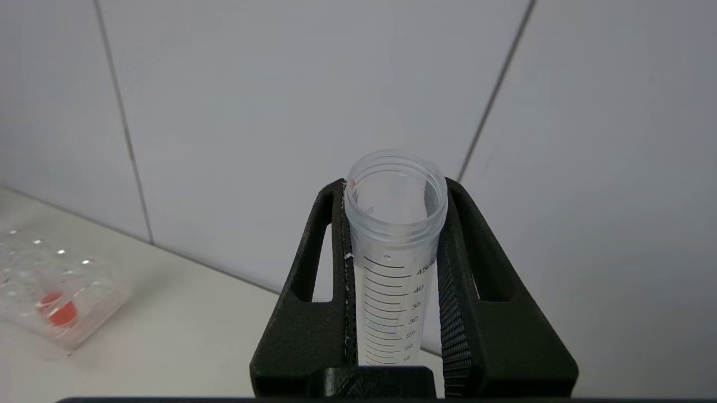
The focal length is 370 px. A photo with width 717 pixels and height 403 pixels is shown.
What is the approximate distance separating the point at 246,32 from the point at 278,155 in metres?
0.13

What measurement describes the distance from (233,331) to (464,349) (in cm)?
43.8

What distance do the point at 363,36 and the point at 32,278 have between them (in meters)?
0.41

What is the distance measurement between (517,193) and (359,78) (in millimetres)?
186

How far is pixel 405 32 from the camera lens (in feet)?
0.98

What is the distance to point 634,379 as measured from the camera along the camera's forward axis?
43.9cm

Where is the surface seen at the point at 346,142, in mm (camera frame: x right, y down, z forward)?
(-15, -65, 371)

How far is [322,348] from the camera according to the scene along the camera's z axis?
0.10m

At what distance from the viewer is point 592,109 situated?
0.29 meters

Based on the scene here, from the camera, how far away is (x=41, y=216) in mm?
562

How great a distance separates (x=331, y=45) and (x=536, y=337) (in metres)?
0.30

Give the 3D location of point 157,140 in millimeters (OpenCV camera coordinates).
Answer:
(-248, -81, 441)

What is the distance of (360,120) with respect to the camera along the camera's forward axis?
1.161ft

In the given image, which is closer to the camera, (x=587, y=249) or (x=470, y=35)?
(x=470, y=35)

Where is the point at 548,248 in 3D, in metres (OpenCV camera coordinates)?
(0.193, 0.044, 0.374)

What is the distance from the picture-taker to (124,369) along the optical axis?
0.41 meters

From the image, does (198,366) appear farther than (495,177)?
Yes

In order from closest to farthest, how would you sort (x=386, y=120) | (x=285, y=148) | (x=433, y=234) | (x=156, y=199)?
(x=433, y=234), (x=386, y=120), (x=285, y=148), (x=156, y=199)

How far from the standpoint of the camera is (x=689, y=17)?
246mm

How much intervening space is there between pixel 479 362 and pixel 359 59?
0.945 feet

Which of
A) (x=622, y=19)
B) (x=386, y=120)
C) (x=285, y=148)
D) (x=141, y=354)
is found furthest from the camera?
(x=141, y=354)

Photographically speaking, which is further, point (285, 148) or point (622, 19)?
point (285, 148)

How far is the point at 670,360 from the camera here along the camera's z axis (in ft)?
1.34
